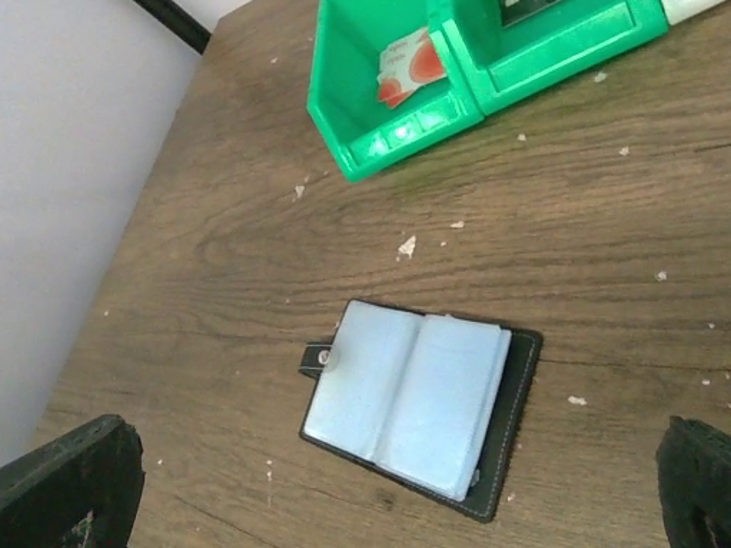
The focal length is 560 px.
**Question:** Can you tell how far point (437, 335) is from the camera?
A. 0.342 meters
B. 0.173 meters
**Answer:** A

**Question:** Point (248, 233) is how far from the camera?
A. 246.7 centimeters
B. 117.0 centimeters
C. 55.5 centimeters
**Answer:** C

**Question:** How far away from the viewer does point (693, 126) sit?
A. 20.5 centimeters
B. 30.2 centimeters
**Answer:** B

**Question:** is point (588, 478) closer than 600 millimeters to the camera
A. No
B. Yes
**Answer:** B

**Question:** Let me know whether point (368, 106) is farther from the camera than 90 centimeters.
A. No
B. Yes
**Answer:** A

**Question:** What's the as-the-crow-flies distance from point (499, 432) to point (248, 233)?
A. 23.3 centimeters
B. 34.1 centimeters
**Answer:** B

